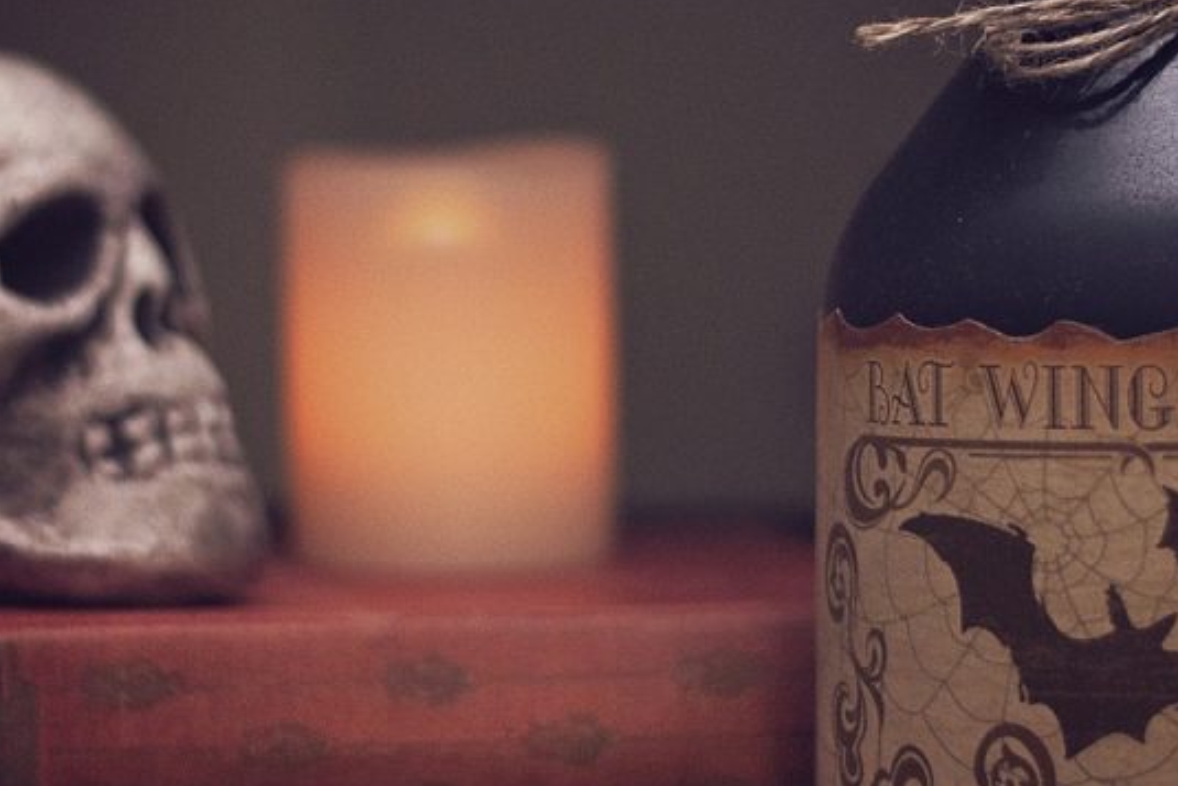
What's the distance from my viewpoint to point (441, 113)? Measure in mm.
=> 1020
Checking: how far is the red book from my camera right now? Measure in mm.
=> 727
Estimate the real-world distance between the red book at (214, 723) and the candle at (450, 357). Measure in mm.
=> 123
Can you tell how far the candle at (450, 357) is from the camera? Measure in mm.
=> 832
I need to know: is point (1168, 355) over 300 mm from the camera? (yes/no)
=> Yes
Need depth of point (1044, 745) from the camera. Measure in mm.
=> 659
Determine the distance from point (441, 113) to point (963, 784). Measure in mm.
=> 382
